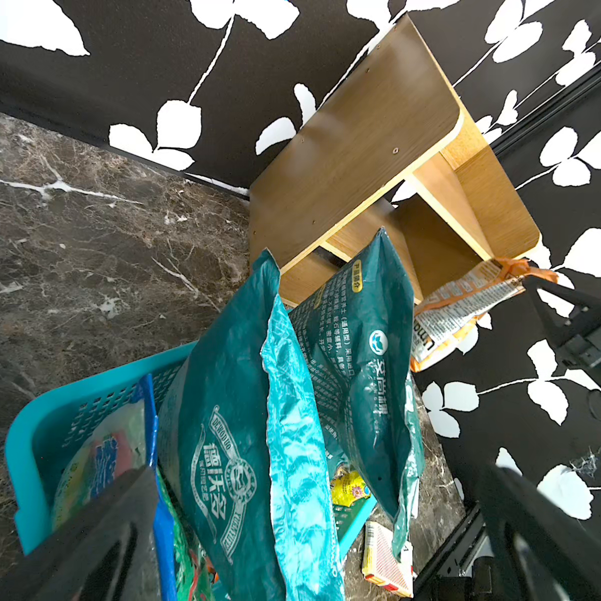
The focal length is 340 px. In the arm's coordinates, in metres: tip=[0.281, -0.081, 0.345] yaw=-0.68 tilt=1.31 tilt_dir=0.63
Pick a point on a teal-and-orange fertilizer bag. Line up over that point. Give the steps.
Teal-and-orange fertilizer bag: pixel (243, 462)
Spot straight below the gripper: (41, 570)
Error right in the image ≈ 0.021 m
Error up in the image ≈ 0.027 m
Image right, in the arm's axes = (cos(yaw), sin(yaw)) = (cos(-0.68), sin(-0.68)) = (0.778, -0.629)
Image up, in the arm's axes = (-sin(yaw), cos(yaw)) = (0.629, 0.778)
Move = error right × image right + error up × image up = 0.021 × (0.778, -0.629) + 0.027 × (0.629, 0.778) = (0.033, 0.008) m
New position = tip + move = (0.281, -0.081) + (0.033, 0.008) = (0.314, -0.073) m
Distance to move = √(0.033² + 0.008²) = 0.034 m
Lined up already (within 0.02 m)? 0.034 ≥ 0.02, so no
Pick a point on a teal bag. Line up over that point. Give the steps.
Teal bag: pixel (352, 320)
Spot straight below the gripper: (41, 570)
Error right in the image ≈ 0.094 m
Error up in the image ≈ 0.139 m
Image right, in the arm's axes = (cos(yaw), sin(yaw)) = (cos(-0.68), sin(-0.68)) = (0.778, -0.629)
Image up, in the arm's axes = (-sin(yaw), cos(yaw)) = (0.629, 0.778)
Move = error right × image right + error up × image up = 0.094 × (0.778, -0.629) + 0.139 × (0.629, 0.778) = (0.161, 0.049) m
New position = tip + move = (0.281, -0.081) + (0.161, 0.049) = (0.442, -0.032) m
Distance to move = √(0.161² + 0.049²) = 0.168 m
Lined up already (within 0.02 m)? 0.168 ≥ 0.02, so no
